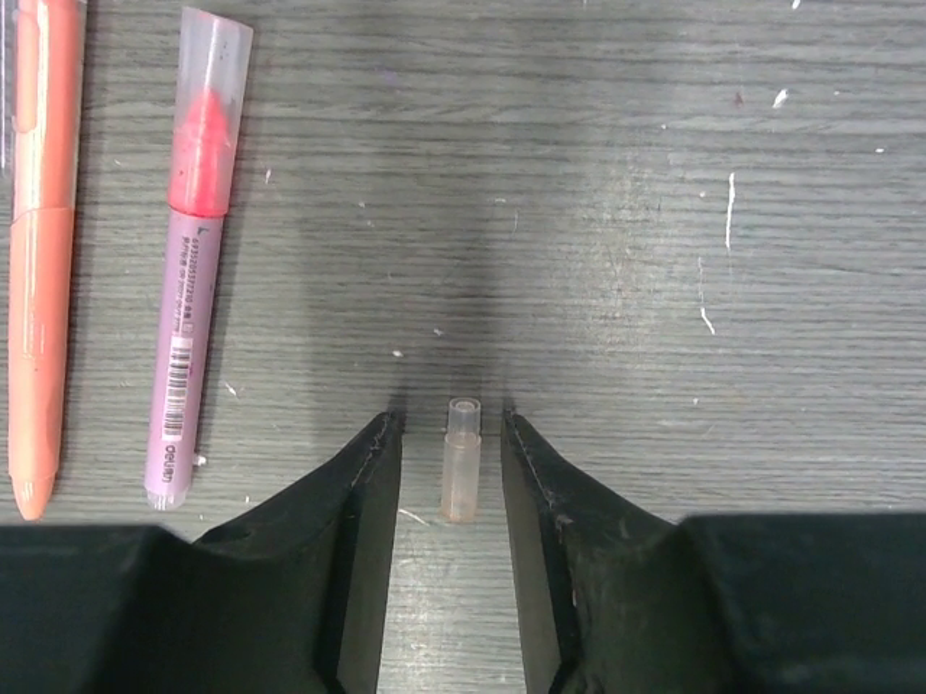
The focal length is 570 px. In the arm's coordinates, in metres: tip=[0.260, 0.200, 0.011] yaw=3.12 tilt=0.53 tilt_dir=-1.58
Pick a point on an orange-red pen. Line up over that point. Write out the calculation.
Orange-red pen: pixel (49, 25)
Where the gripper would land: (446, 421)
Error right in the picture ≈ -0.076 m
Error up in the picture ≈ 0.090 m
Picture right, in the arm's axes = (cos(yaw), sin(yaw)) = (cos(3.12), sin(3.12)) = (-1.000, 0.022)
Picture up, in the arm's axes = (-sin(yaw), cos(yaw)) = (-0.022, -1.000)
Move = error right * picture right + error up * picture up = -0.076 * (-1.000, 0.022) + 0.090 * (-0.022, -1.000) = (0.074, -0.092) m
Target = tip + move = (0.260, 0.200) + (0.074, -0.092) = (0.334, 0.108) m
Length of the move = sqrt(0.074^2 + (-0.092)^2) = 0.118 m
Lined up already (within 0.02 m)? 0.118 >= 0.02, so no
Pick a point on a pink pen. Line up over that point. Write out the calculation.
Pink pen: pixel (213, 42)
Where the gripper would land: (446, 421)
Error right in the picture ≈ -0.045 m
Error up in the picture ≈ 0.087 m
Picture right, in the arm's axes = (cos(yaw), sin(yaw)) = (cos(3.12), sin(3.12)) = (-1.000, 0.022)
Picture up, in the arm's axes = (-sin(yaw), cos(yaw)) = (-0.022, -1.000)
Move = error right * picture right + error up * picture up = -0.045 * (-1.000, 0.022) + 0.087 * (-0.022, -1.000) = (0.043, -0.088) m
Target = tip + move = (0.260, 0.200) + (0.043, -0.088) = (0.303, 0.112) m
Length of the move = sqrt(0.043^2 + (-0.088)^2) = 0.098 m
Lined up already (within 0.02 m)? 0.098 >= 0.02, so no
